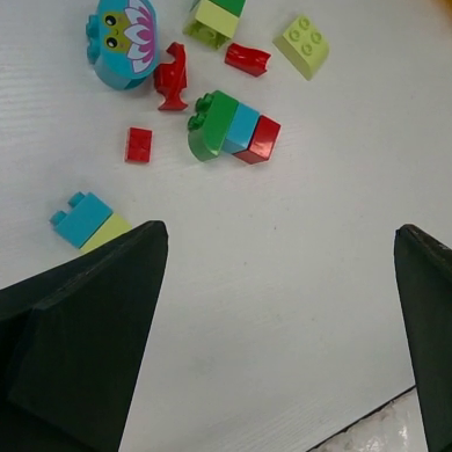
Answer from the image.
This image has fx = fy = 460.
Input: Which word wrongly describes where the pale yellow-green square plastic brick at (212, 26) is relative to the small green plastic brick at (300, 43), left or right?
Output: Right.
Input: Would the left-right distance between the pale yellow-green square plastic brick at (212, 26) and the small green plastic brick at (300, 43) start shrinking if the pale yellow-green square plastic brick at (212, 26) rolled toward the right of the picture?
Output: Yes.
